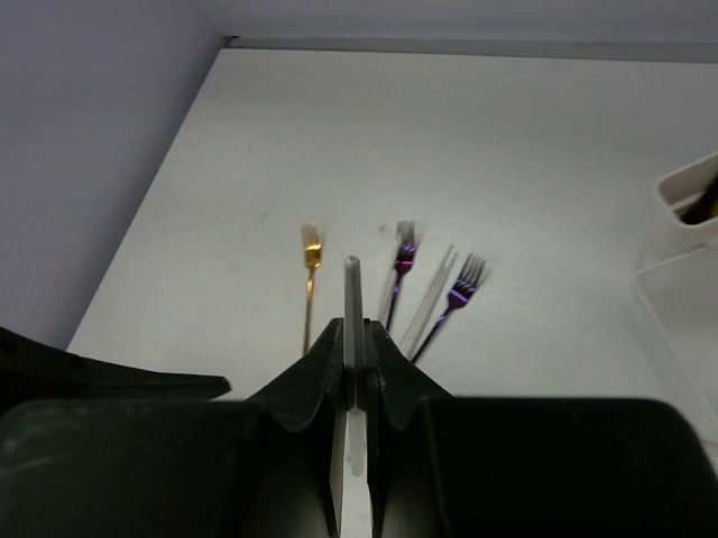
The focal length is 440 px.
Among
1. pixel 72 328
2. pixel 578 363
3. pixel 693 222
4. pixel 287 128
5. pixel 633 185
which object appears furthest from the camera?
pixel 72 328

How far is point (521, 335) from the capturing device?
17.06 inches

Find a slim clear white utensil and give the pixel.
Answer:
(352, 294)

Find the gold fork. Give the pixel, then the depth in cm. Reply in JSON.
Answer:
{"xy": [310, 263], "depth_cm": 57.1}

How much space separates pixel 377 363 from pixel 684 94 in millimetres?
506

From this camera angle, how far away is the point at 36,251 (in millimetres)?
694

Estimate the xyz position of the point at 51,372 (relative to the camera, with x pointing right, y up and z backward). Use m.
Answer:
(-0.142, -0.049, -0.203)

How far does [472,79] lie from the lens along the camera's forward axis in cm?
55.6

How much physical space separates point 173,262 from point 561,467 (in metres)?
0.727

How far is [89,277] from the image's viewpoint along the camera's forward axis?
2.543 feet

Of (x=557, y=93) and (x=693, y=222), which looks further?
(x=557, y=93)

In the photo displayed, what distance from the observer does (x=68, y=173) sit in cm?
70.3

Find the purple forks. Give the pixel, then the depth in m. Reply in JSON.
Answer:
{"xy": [461, 287], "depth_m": 0.472}

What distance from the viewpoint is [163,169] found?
784mm

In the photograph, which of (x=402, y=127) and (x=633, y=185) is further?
(x=402, y=127)

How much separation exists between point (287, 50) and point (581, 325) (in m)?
0.623

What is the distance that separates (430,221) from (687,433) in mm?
493

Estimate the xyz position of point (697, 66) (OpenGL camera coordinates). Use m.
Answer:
(0.345, 0.202, -0.441)

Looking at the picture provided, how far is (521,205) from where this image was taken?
1.561 ft

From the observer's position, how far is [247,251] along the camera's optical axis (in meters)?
0.630
